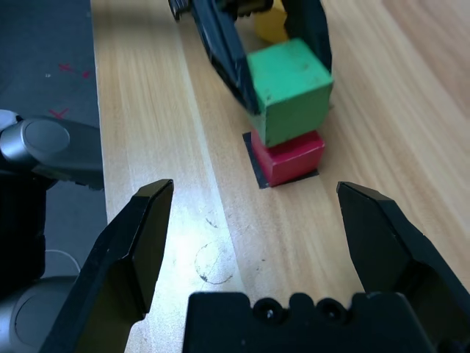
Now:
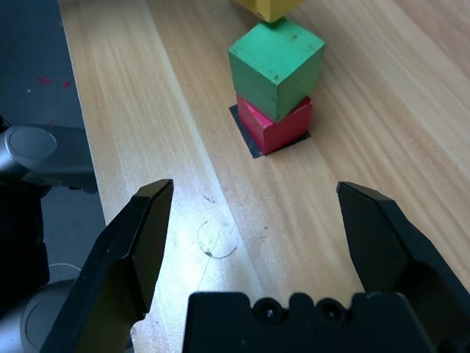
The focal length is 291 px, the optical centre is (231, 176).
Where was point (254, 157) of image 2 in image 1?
[260, 187]
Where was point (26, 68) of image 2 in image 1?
[49, 54]
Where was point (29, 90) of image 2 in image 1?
[48, 75]
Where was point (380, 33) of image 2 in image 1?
[399, 80]
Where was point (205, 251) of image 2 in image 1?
[201, 275]
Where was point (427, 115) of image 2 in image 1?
[435, 168]
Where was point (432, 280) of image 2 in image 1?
on the gripper
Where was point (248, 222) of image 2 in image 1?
[247, 252]
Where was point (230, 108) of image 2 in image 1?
[244, 135]
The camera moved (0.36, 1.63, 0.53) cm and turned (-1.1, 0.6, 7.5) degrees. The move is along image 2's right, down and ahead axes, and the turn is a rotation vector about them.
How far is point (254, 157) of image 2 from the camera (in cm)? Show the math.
In image 1: (260, 187)
Lens distortion: small
Corrected for the turn = (260, 187) rotated by (1.1, -0.6, -7.5) degrees = (258, 178)
Shift in y = 178 - 157 = 21 px
Pixels from centre = 178 - 176 = 2 px
Depth = (focal length * move down - pixels from centre * move ahead) / shift = (291 * 1.63 - 2 * 0.53) / 21 = (474.33 - 1.06) / 21 = 473.27 / 21 = 22.5 cm
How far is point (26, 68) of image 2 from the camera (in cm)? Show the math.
In image 1: (49, 54)
Lens distortion: small
Corrected for the turn = (49, 54) rotated by (1.1, -0.6, -7.5) degrees = (28, 72)
Shift in y = 72 - 68 = 4 px, too small to triangulate
Depth by eye ~ 125.7 cm
